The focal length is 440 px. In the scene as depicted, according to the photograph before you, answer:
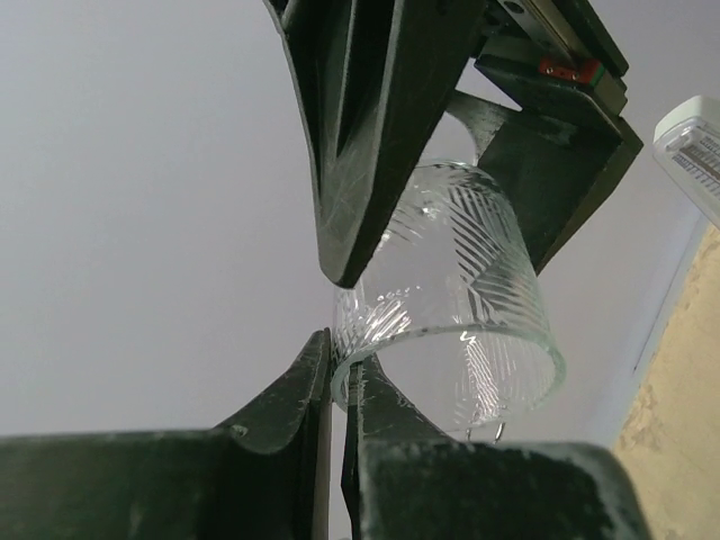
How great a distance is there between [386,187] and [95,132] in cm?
49.1

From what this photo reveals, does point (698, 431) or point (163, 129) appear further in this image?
point (163, 129)

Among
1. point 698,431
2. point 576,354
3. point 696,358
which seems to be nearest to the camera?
point 698,431

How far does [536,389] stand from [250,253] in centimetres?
40.7

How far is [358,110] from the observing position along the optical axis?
120 millimetres

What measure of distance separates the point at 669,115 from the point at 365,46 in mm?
313

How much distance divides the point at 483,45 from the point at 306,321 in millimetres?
389

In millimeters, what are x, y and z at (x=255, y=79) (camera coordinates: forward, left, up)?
(496, 127, 221)

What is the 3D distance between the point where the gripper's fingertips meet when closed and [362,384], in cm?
5.0

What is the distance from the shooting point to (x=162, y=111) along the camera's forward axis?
48.3 cm

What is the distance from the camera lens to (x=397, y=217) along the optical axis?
0.137 meters

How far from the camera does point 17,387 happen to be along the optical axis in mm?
471

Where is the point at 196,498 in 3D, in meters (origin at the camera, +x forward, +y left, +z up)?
(0.030, 0.012, -0.015)

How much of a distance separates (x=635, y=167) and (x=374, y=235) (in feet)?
1.850

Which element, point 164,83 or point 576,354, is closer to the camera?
point 164,83

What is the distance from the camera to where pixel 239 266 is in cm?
49.7

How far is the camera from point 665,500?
0.409 meters

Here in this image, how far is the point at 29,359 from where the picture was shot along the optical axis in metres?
0.471

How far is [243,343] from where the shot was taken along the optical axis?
499 mm

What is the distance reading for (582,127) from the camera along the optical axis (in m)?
0.168

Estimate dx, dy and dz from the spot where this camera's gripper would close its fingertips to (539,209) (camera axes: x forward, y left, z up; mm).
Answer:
(25, -77, 50)

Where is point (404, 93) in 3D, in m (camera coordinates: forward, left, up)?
(0.099, -0.008, 0.041)

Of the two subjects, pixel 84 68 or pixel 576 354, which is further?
pixel 576 354

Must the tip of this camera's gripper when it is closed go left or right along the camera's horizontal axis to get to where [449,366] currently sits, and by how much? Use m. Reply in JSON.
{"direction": "right", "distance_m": 0.037}

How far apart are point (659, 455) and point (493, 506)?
1.713 feet

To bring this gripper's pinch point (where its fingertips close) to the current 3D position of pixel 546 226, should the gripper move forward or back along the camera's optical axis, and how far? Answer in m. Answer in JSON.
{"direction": "forward", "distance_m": 0.022}

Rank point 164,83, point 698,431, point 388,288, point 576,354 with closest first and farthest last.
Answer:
point 388,288 → point 698,431 → point 164,83 → point 576,354
